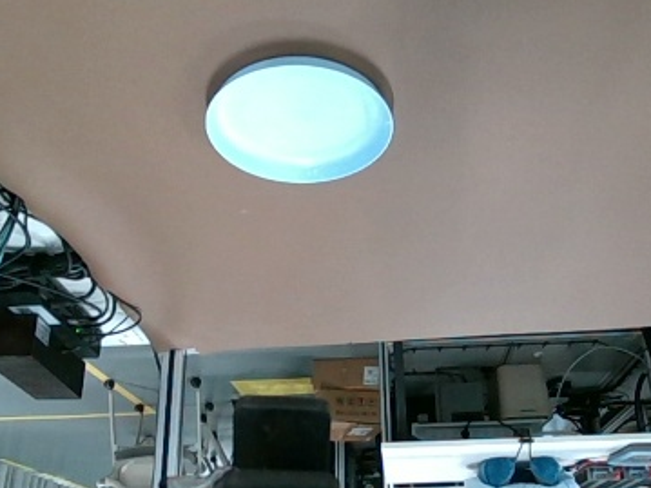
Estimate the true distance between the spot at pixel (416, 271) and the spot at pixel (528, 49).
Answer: 454 mm
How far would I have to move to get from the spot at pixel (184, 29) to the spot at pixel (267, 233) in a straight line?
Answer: 359 mm
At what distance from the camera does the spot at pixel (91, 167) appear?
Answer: 801 mm
